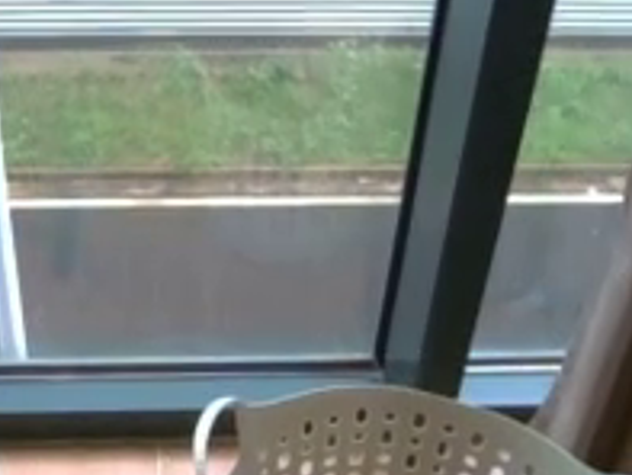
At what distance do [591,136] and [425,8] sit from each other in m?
0.274

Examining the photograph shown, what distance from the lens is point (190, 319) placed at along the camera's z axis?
149.2 cm

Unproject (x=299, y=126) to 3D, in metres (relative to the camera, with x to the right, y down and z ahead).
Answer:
(-0.025, -0.139, 1.324)

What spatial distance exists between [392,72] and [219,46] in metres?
0.220

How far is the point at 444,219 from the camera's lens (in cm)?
131.0

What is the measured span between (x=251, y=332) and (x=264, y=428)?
0.372 metres

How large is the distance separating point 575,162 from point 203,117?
478 millimetres

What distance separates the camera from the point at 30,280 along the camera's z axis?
1.391 m

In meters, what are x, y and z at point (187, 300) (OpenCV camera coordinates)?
(-0.186, 0.089, 1.468)

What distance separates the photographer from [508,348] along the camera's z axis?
156.8cm

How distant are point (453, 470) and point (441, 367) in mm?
193

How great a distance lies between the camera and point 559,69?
50.48 inches

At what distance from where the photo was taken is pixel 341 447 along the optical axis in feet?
4.123

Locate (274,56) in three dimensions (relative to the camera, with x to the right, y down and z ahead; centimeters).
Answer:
(-5.4, -21.7, 125.7)

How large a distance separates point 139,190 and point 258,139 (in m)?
0.167

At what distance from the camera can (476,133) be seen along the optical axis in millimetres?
1219

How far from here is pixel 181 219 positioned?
4.516 feet

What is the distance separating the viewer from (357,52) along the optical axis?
4.192 feet
